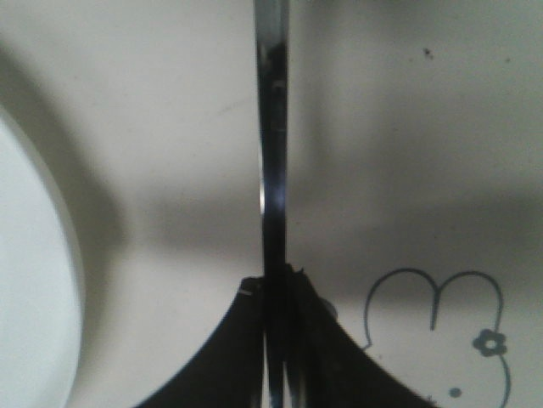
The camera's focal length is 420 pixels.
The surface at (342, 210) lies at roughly 5.7 inches from the camera.
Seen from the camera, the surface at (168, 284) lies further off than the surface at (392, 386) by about 3.5 inches.
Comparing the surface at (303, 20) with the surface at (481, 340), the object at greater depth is the surface at (481, 340).
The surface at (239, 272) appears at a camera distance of 6.0 inches.
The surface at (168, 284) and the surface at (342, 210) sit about 2.7 inches from each other.
